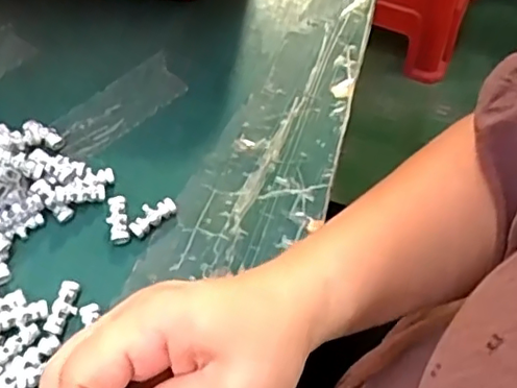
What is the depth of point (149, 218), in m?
0.372
